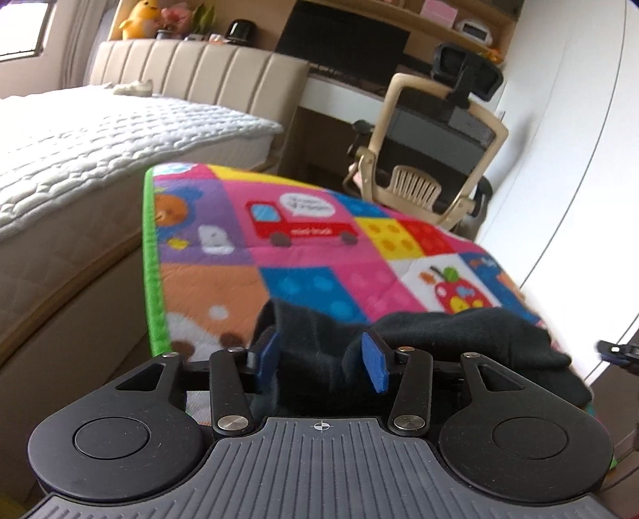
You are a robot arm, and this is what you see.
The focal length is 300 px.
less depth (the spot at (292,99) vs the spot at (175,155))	the spot at (175,155)
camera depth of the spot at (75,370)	42.8 cm
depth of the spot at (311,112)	145.4 cm
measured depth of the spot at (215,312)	23.8 cm
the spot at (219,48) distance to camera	111.6 cm
